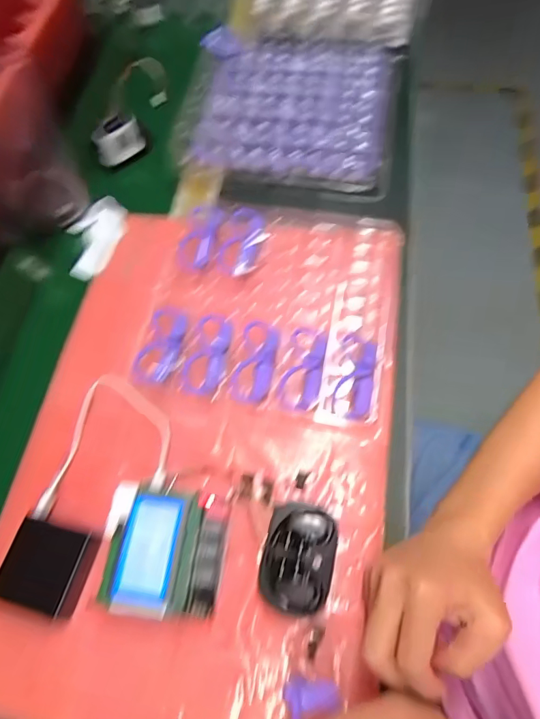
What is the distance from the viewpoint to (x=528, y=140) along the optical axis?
1.56 m

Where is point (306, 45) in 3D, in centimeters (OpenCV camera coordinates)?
(5.1, -42.9, 64.1)

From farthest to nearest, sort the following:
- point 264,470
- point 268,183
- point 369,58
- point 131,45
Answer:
point 131,45 → point 369,58 → point 268,183 → point 264,470

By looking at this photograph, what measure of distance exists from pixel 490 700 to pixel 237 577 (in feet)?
0.85

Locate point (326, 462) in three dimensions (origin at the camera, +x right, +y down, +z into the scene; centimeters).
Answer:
(5.3, 9.7, 41.8)

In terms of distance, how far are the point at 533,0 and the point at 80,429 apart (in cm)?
171.8

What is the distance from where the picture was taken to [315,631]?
0.35 metres

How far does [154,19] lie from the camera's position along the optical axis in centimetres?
72.7

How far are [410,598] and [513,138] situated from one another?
1.69m

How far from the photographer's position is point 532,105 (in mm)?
1548

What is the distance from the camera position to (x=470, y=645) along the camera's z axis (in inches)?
12.03

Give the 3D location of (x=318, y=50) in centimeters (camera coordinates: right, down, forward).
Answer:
(6.6, -41.4, 63.0)

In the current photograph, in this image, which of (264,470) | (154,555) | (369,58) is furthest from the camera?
(369,58)

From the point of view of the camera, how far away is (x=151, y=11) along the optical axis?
722 millimetres

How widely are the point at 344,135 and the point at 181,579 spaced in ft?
1.72

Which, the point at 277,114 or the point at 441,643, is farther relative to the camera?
the point at 277,114

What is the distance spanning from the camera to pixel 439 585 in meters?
0.31

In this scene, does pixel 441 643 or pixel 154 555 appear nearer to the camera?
pixel 441 643

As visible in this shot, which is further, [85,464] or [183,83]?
[183,83]

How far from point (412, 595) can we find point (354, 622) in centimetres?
7.8

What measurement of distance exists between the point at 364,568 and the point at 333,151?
1.529ft

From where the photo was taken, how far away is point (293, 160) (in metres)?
0.56

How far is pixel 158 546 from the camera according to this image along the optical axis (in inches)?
14.16
